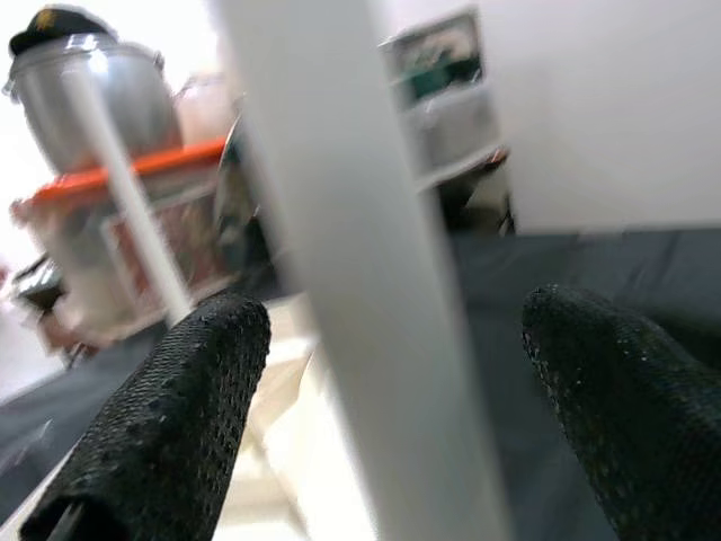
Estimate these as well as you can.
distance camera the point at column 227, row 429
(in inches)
2.9 in
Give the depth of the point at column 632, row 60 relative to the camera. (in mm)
854 mm
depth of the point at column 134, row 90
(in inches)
34.6 in
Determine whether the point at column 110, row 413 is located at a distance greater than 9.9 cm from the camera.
No
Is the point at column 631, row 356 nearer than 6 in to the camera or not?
Yes
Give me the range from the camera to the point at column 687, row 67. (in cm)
81.5 cm
